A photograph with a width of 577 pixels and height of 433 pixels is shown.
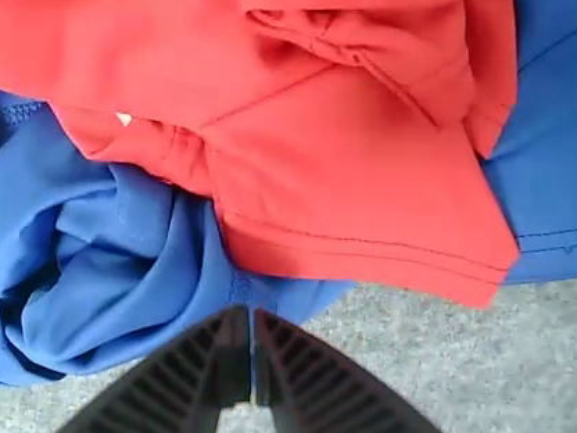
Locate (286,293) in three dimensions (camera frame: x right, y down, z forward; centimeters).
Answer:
(-0.1, 2.4, 19.7)

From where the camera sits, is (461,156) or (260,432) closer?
(461,156)

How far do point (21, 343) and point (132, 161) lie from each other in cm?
7.4

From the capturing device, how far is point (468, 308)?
0.773ft

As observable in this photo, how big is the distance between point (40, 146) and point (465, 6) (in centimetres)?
13.2

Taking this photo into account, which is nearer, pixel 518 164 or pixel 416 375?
pixel 518 164

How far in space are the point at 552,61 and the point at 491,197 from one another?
0.047m

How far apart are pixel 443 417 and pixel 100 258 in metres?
0.149

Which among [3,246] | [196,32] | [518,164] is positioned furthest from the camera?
[518,164]

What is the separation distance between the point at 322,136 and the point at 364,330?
0.092 meters

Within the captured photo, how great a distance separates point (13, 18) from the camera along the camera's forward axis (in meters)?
0.185

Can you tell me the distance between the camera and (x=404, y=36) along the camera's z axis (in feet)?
0.556

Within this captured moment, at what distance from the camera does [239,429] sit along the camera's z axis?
0.252 m

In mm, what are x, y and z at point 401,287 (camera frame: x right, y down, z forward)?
(43, 27, 236)

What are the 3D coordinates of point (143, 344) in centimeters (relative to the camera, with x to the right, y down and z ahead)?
(-3.9, 3.4, 16.6)

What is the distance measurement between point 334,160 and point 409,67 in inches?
1.31

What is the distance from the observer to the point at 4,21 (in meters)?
0.186

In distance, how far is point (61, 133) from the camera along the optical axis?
0.612ft

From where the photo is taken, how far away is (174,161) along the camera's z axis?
181 mm

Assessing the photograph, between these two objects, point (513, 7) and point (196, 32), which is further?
point (513, 7)

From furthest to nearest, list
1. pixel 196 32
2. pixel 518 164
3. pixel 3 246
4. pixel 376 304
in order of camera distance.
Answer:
pixel 376 304 > pixel 518 164 > pixel 3 246 > pixel 196 32

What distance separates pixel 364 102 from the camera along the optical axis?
0.178m

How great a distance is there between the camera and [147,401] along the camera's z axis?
100 millimetres
